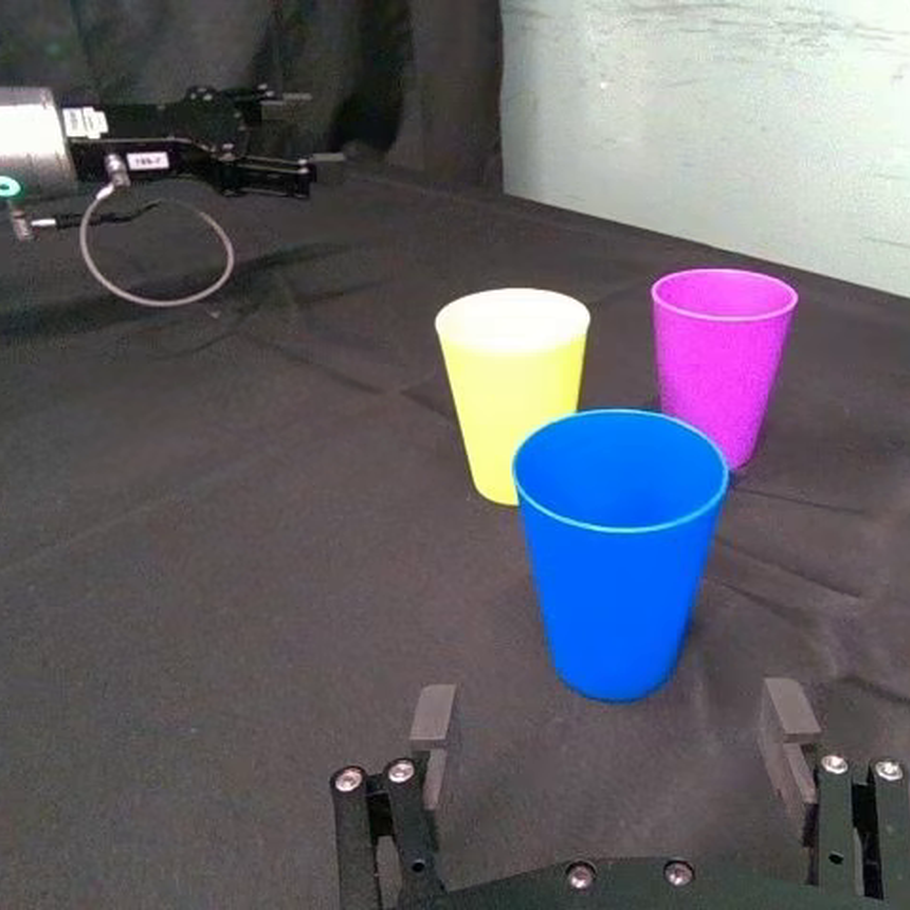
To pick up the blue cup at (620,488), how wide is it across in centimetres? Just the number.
5.2

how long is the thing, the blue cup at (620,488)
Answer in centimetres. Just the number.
9.6

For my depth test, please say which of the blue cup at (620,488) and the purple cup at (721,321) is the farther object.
purple cup

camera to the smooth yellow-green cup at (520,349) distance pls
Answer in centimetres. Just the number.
28.4

